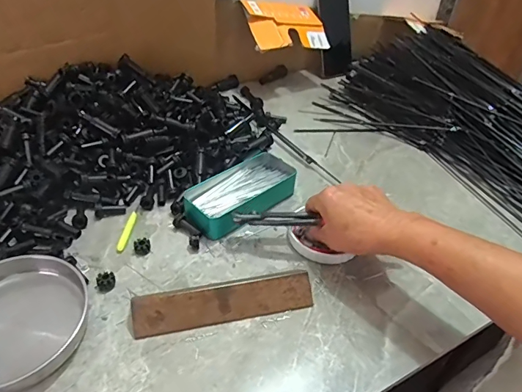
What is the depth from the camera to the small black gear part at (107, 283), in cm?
43.8
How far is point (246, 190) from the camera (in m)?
0.527
